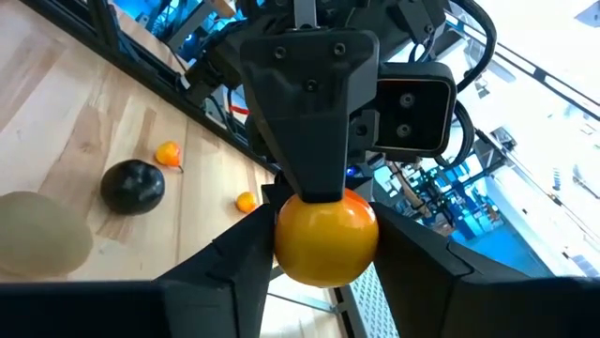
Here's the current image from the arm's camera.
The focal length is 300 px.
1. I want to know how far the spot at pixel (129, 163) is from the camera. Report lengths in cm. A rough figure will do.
The spot at pixel (129, 163) sits 31cm from the camera.
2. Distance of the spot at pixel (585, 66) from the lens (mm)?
In this image, the depth of the spot at pixel (585, 66) is roughly 2590mm.
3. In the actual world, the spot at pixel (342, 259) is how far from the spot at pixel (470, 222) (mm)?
The actual distance between the spot at pixel (342, 259) and the spot at pixel (470, 222) is close to 4558mm.
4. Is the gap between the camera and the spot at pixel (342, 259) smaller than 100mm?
Yes
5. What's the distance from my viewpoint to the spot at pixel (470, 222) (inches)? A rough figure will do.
The estimated depth of the spot at pixel (470, 222) from the camera is 157in.
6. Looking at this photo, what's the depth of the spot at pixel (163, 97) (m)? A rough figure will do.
The camera is separated from the spot at pixel (163, 97) by 0.50m.
